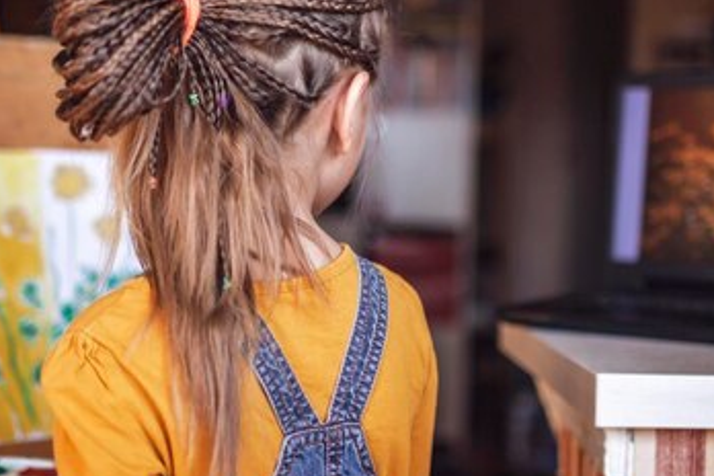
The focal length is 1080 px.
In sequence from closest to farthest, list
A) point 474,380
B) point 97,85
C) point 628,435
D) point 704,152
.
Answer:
point 97,85 < point 628,435 < point 704,152 < point 474,380

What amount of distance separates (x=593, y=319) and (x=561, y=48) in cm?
519

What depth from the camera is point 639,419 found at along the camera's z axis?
927 millimetres

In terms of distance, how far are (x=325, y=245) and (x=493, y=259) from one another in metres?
5.24

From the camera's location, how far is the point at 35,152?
1.34 meters

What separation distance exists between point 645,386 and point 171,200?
42 centimetres

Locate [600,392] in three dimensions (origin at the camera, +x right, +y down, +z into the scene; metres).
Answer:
(0.20, 0.13, 0.92)

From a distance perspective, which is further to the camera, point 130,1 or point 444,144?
point 444,144

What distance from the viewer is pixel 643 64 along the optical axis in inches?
177

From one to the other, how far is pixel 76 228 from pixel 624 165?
0.69m

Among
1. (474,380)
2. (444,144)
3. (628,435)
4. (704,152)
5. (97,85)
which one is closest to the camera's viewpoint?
(97,85)

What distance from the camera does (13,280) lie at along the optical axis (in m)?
1.31

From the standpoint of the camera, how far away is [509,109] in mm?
6113

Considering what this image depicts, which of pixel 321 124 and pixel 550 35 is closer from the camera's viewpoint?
pixel 321 124

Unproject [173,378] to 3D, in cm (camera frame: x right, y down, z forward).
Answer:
(-14, 11, 82)

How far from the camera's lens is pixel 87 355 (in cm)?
81

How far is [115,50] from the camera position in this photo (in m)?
0.78

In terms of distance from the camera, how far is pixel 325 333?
35.0 inches

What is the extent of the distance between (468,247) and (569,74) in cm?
219

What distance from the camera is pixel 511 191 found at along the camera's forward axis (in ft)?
20.2

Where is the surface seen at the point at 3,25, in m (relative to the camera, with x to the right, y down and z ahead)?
(-0.93, -0.56, 2.79)

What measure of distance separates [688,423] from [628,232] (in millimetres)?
458

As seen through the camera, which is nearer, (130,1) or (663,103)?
(130,1)
